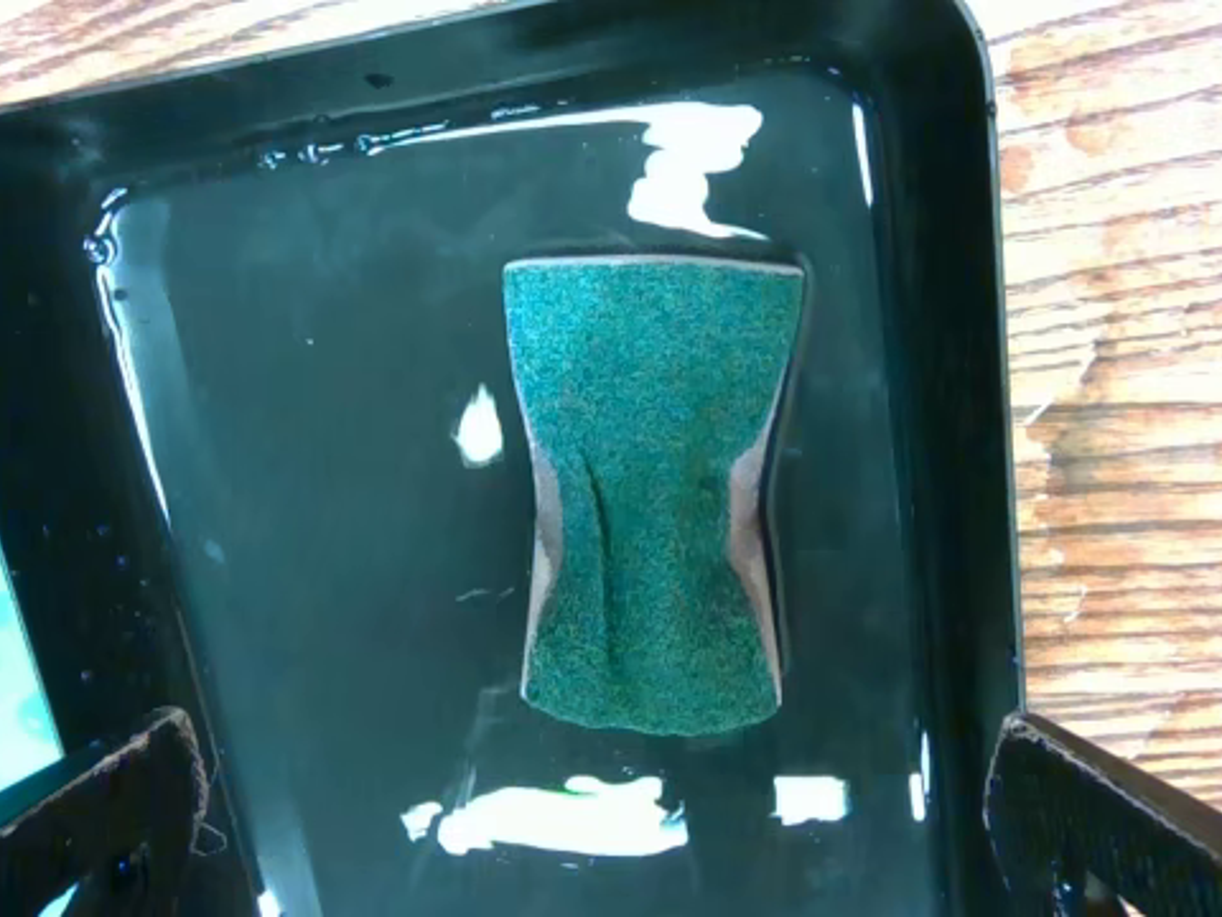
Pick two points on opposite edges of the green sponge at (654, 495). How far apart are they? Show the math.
True span ≈ 9.3 cm
Edge pixels: (654, 258), (654, 732)
Span in the image = 732 - 258 = 474 px
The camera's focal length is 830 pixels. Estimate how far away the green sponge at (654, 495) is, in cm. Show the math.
Depth = focal length × true span / span in the image = 830 × 9.3 / 474 = 16.3 cm
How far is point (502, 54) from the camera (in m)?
0.151
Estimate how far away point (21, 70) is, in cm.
18.3
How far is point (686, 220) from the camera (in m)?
0.171
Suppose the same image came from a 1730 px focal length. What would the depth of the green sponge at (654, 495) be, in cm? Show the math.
Depth = focal length × true span / span in the image = 1730 × 9.3 / 474 = 33.9 cm
